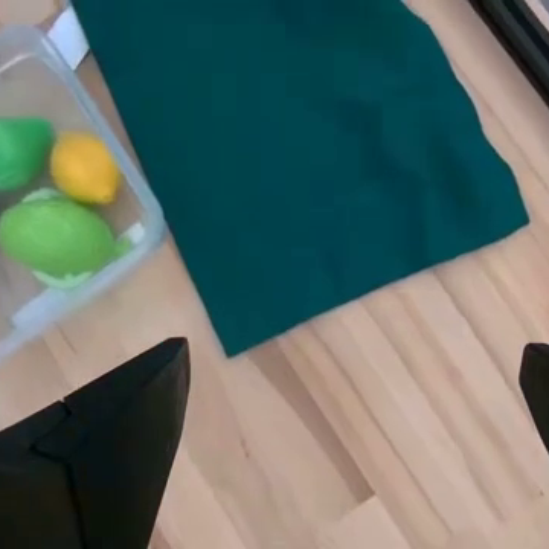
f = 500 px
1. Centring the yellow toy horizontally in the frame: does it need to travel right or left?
Right
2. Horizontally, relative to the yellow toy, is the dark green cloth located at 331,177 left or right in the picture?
Right
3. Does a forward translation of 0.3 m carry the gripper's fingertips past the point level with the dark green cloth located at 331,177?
Yes
